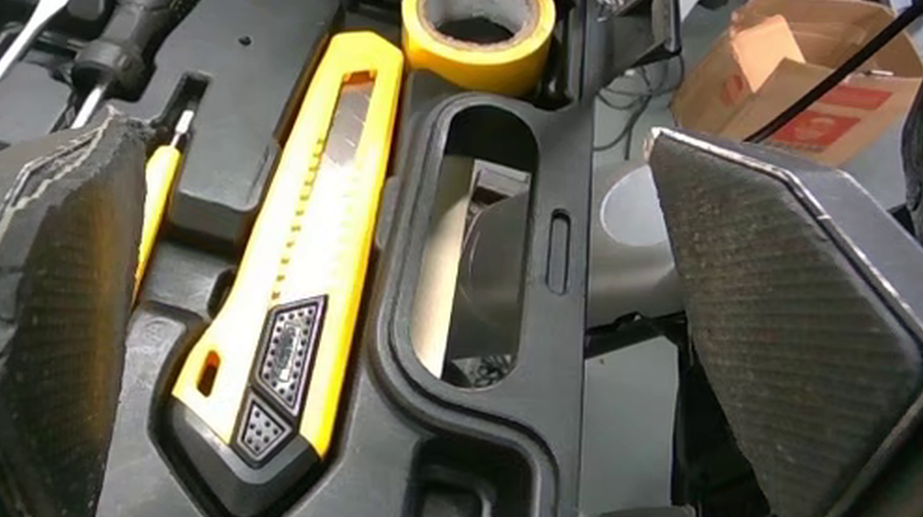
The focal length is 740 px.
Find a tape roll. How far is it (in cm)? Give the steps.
Location: (484, 41)
Endpoints: (402, 15), (550, 38)
Span in pixels = sqrt((550 - 402)^2 + (38 - 15)^2) = 150 px
Actual span: about 4.5 cm
Distance from the camera = focal length * actual span / span in pixels = 740 * 4.5 / 150 = 22.2 cm
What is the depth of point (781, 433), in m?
0.074
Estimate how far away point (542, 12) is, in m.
0.223
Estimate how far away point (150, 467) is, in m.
0.148
